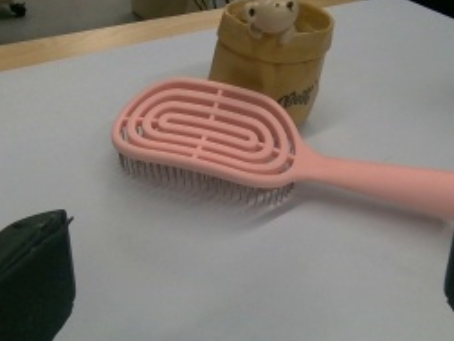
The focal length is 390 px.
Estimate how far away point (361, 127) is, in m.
0.316
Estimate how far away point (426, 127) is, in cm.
32.7
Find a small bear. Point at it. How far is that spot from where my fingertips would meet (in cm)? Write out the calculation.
Where the fingertips would meet: pixel (251, 226), depth ≈ 11.4 cm
Small bear: pixel (272, 8), depth ≈ 21.7 cm
Ahead = object depth - fingertip depth = 21.7 - 11.4 = 10.3 cm
Right of the fingertips ≈ 2.1 cm
Down from the fingertips ≈ -11.5 cm
Total distance = sqrt(ahead^2 + right^2 + down^2) = sqrt(10.3^2 + 2.1^2 + (-11.5)^2) = 15.6 cm
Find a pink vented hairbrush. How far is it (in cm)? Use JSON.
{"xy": [202, 132], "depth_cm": 23.1}
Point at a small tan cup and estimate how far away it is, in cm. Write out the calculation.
Pixel: (263, 65)
Edges: (219, 41), (321, 69)
Size in pixels = sqrt((321 - 219)^2 + (69 - 41)^2) = 106 px
True size ≈ 7.3 cm
Depth = focal length * true size / size in pixels = 390 * 7.3 / 106 = 26.9 cm
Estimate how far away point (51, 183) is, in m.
0.236
